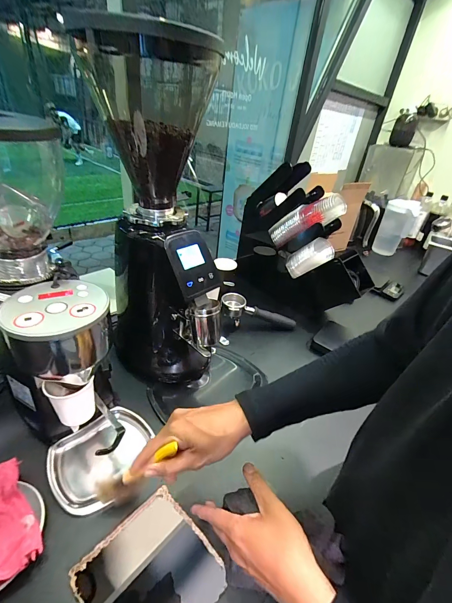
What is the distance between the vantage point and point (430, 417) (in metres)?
0.264

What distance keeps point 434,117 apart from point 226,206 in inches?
47.87

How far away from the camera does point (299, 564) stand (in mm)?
296

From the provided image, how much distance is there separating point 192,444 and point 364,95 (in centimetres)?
167.0

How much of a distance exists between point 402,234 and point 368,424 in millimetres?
1284

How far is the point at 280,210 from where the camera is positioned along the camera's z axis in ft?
2.821

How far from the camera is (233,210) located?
1985 mm

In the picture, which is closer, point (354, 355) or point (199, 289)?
point (354, 355)

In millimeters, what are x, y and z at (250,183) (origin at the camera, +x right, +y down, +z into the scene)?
(165, -790, 1908)

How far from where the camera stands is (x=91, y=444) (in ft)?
1.853

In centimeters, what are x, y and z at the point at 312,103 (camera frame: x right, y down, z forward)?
(32.7, -74.6, 107.5)

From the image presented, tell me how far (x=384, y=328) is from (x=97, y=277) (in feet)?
2.642

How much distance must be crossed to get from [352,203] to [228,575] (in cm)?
123.7

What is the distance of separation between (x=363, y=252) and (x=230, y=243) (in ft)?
3.071

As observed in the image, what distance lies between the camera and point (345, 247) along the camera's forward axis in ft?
4.578

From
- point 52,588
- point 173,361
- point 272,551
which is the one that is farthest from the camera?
point 173,361

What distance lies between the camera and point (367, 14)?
3.414ft

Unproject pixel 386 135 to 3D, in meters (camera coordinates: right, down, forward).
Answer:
(0.856, -0.883, 1.521)

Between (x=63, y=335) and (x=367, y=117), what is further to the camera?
(x=367, y=117)

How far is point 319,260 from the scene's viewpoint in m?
0.820

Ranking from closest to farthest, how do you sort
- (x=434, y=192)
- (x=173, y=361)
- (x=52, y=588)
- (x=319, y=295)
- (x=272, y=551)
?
(x=272, y=551), (x=52, y=588), (x=173, y=361), (x=319, y=295), (x=434, y=192)

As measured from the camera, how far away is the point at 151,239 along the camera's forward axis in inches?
19.31

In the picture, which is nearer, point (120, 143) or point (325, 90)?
point (120, 143)
